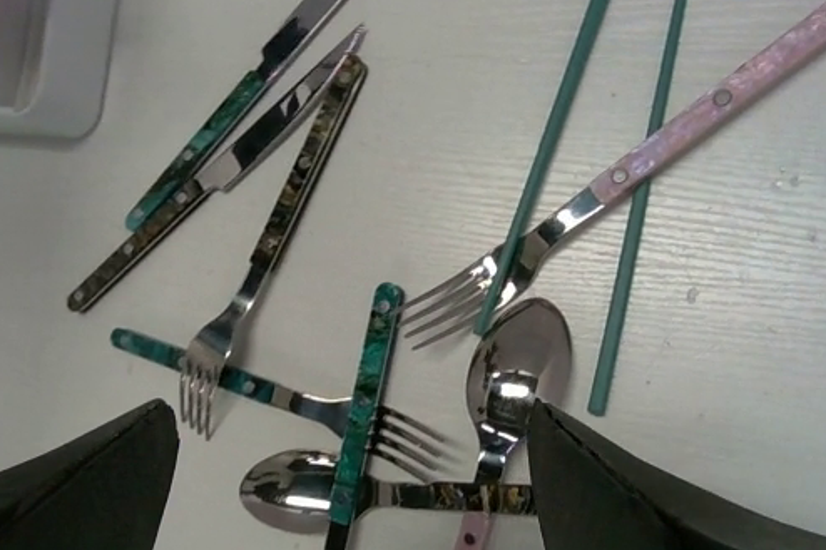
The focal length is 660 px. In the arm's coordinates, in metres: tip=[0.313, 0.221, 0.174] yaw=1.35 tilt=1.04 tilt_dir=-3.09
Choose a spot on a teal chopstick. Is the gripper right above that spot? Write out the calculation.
Teal chopstick: at (624, 276)
Where the gripper would land: (510, 414)
Error right in the picture: about 0.048 m
Error up in the picture: about 0.057 m
Picture right, in the arm's axes = (cos(yaw), sin(yaw)) = (cos(1.35), sin(1.35)) = (0.219, 0.976)
Picture up, in the arm's axes = (-sin(yaw), cos(yaw)) = (-0.976, 0.219)
Move = error right * picture right + error up * picture up = 0.048 * (0.219, 0.976) + 0.057 * (-0.976, 0.219) = (-0.045, 0.059) m
Target = tip + move = (0.313, 0.221) + (-0.045, 0.059) = (0.268, 0.280) m
Distance to move = sqrt((-0.045)^2 + 0.059^2) = 0.074 m
Lined up (within 0.02 m)? 0.074 >= 0.02, so no
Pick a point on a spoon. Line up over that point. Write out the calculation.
Spoon: at (286, 490)
Where the gripper would land: (510, 414)
Error right in the picture: about -0.104 m
Error up in the picture: about -0.037 m
Picture right, in the arm's axes = (cos(yaw), sin(yaw)) = (cos(1.35), sin(1.35)) = (0.219, 0.976)
Picture up, in the arm's axes = (-sin(yaw), cos(yaw)) = (-0.976, 0.219)
Move = error right * picture right + error up * picture up = -0.104 * (0.219, 0.976) + (-0.037) * (-0.976, 0.219) = (0.013, -0.110) m
Target = tip + move = (0.313, 0.221) + (0.013, -0.110) = (0.326, 0.111) m
Distance to move = sqrt(0.013^2 + (-0.110)^2) = 0.111 m
Lined up before the move (within 0.02 m)? 0.111 >= 0.02, so no
